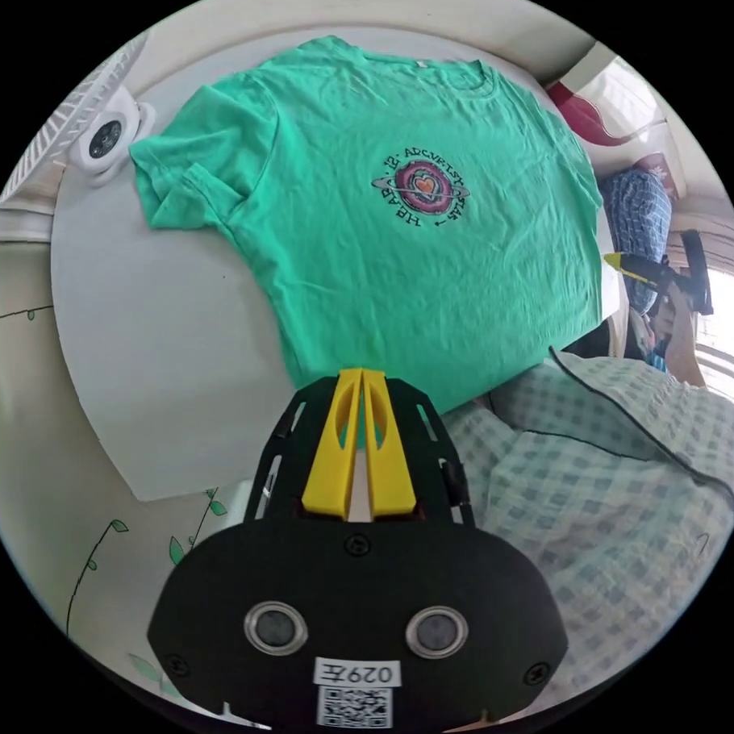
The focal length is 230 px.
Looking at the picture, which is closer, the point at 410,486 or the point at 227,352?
the point at 410,486

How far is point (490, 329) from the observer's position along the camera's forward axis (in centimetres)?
22.2

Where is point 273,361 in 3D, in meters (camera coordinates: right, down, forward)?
(-0.083, -0.005, 0.192)

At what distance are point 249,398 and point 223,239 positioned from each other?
0.479 ft

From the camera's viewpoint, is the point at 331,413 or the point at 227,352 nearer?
the point at 331,413

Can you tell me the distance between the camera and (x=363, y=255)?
18.0 centimetres

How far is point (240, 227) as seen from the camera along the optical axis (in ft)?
0.46

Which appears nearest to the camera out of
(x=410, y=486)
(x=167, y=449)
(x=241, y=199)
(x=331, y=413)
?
(x=410, y=486)

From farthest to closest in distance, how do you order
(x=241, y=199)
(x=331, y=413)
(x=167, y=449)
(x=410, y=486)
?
(x=167, y=449) → (x=241, y=199) → (x=331, y=413) → (x=410, y=486)

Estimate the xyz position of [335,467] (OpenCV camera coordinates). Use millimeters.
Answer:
(-11, 33, 71)

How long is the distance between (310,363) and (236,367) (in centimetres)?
7.0

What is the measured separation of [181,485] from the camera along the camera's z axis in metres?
0.20

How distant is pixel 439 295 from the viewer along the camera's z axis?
0.662 ft

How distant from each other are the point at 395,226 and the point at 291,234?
0.09 m

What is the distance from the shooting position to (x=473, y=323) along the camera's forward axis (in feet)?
0.71

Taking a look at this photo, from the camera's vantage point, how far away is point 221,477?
21.1 cm

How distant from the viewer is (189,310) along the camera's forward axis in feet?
0.53

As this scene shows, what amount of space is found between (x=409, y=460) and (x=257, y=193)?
20.9cm

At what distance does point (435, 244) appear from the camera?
0.19m

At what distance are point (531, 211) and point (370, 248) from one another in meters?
0.22

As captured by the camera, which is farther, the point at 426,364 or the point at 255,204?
the point at 426,364

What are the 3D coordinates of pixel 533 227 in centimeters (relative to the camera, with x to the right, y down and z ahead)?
(20.2, -17.1, 20.1)

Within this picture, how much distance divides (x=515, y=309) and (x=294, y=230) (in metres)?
0.24
